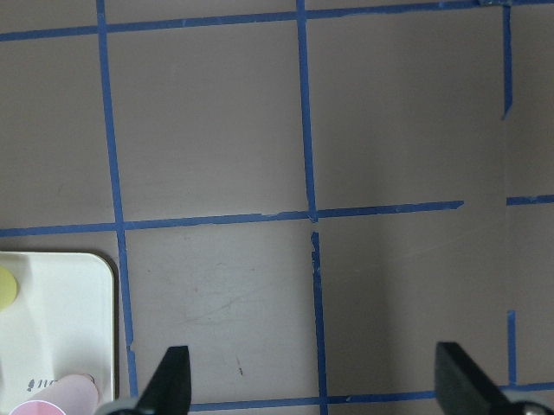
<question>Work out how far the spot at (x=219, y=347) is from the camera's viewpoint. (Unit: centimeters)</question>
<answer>51 centimeters</answer>
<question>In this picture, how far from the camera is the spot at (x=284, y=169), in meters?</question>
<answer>0.49 meters</answer>
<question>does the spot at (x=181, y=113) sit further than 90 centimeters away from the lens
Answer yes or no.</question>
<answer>No</answer>
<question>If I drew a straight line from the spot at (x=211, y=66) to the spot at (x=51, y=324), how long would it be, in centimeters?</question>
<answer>38 centimeters</answer>
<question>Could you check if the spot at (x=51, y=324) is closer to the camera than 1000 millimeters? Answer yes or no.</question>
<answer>Yes</answer>
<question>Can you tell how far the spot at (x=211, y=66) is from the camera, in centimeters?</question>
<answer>48 centimeters</answer>
